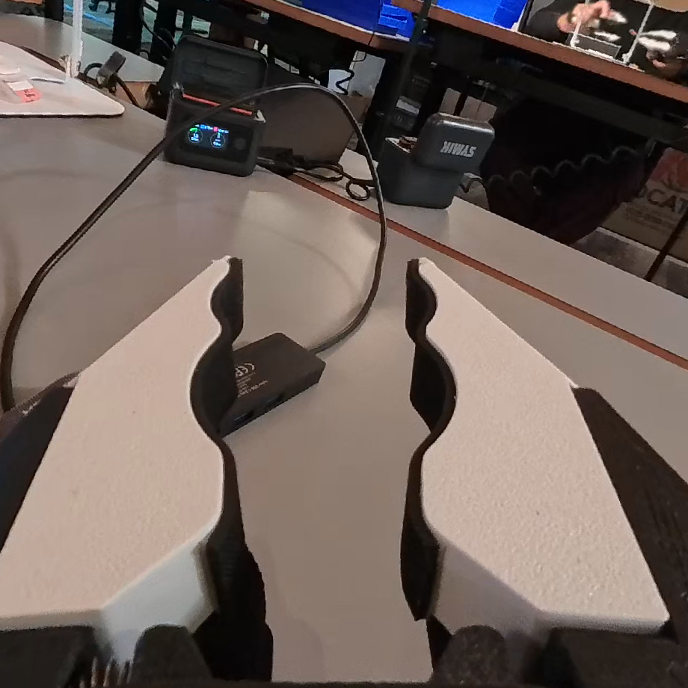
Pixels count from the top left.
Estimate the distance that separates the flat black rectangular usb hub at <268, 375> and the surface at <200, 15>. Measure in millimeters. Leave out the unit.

2192

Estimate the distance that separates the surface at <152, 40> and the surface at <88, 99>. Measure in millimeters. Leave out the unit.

2196

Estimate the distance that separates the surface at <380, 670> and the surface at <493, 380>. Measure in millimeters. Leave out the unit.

123

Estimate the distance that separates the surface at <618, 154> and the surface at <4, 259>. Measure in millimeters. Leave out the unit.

1581

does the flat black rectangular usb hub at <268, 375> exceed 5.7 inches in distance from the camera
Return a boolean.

True

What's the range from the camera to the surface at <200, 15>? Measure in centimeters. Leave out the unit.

205.1

